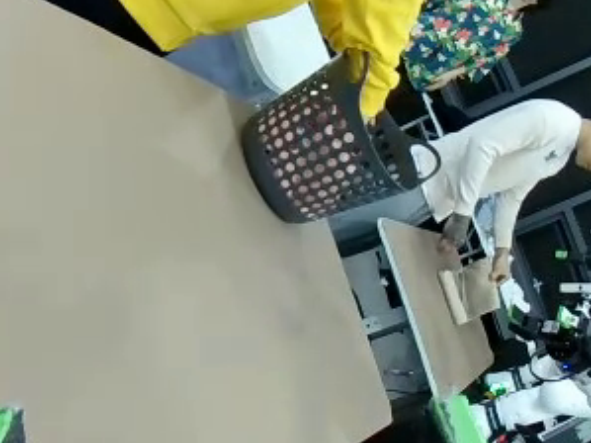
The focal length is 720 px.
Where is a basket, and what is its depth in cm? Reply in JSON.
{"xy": [317, 161], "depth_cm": 103.3}
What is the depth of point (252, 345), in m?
0.877
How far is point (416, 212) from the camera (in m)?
2.457
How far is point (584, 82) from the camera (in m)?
3.162
